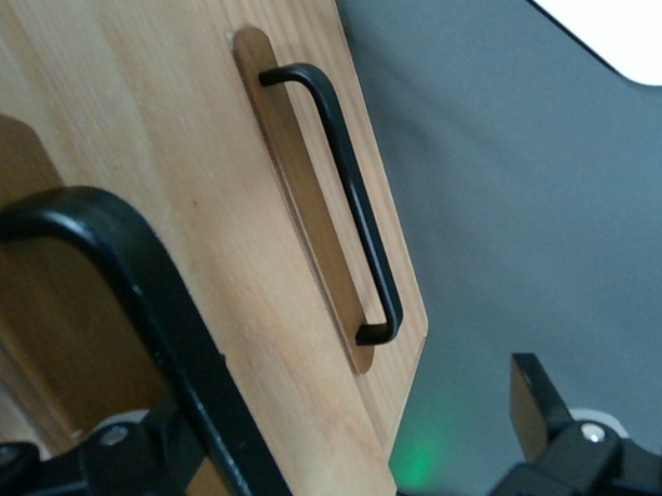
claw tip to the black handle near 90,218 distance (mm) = 90
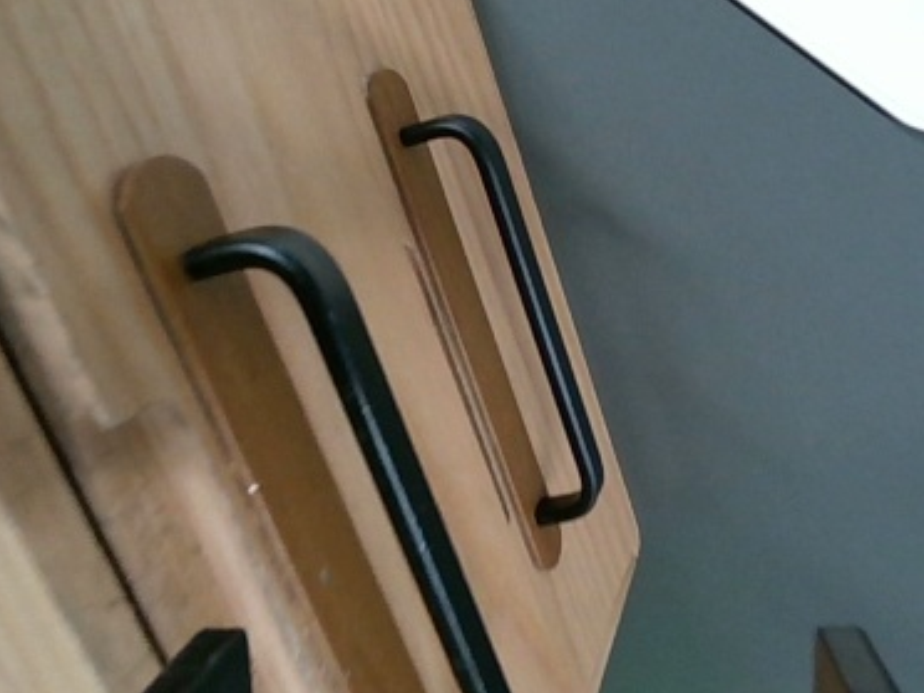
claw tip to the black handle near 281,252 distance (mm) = 104
